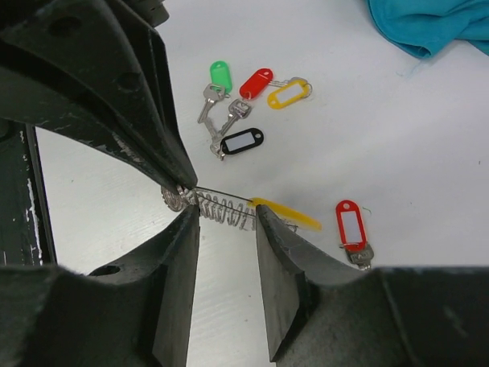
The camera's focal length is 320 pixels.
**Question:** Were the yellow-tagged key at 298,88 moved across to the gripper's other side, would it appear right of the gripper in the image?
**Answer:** No.

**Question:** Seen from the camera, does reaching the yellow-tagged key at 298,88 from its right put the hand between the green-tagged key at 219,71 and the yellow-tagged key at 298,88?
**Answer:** No.

